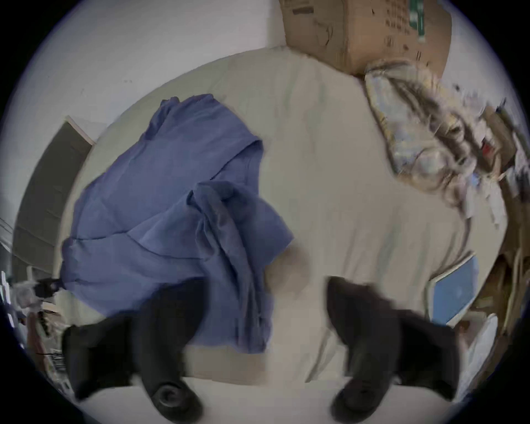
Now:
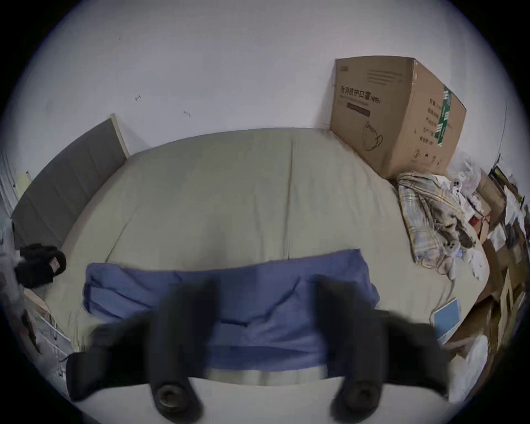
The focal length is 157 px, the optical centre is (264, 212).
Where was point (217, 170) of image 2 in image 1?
[145, 119]
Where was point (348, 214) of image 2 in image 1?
[267, 111]
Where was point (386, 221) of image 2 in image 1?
[338, 112]
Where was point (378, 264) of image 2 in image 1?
[308, 172]
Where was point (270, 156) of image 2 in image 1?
[196, 84]
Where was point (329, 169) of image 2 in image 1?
[261, 74]
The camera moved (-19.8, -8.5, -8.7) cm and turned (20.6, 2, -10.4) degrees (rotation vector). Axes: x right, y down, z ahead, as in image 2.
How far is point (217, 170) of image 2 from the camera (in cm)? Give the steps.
Same point in image 1: (145, 119)
Lens distortion: too large to triangulate
Estimated depth: about 53.6 cm
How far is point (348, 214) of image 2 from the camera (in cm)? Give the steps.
Same point in image 1: (267, 111)
Lens distortion: too large to triangulate
Estimated depth: about 37.1 cm
